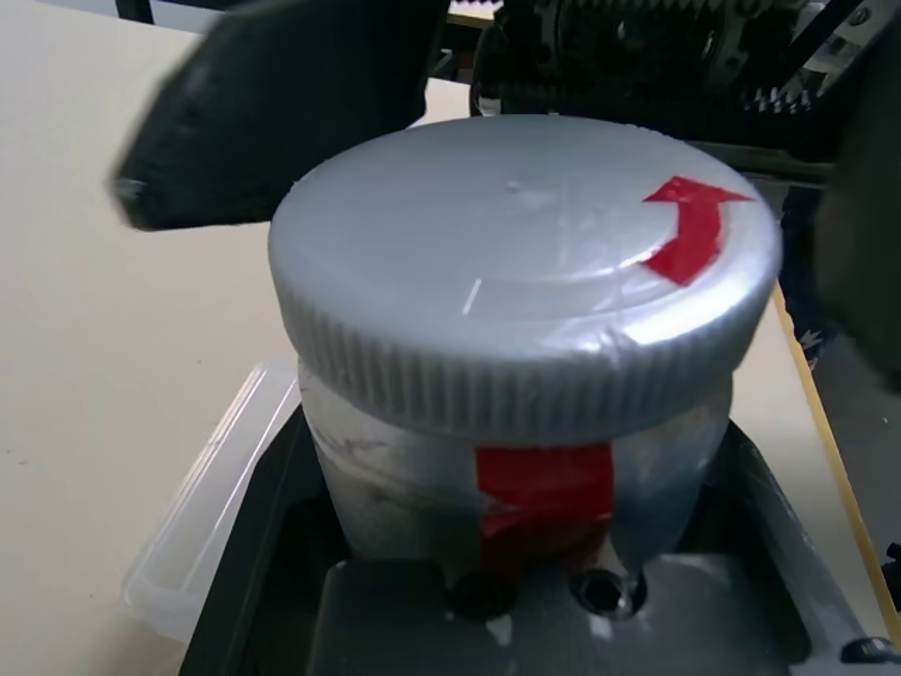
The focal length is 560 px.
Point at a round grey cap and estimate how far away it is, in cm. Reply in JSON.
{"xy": [517, 278], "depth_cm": 6.0}
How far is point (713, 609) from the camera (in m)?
0.057
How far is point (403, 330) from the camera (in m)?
0.056
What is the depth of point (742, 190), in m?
0.071
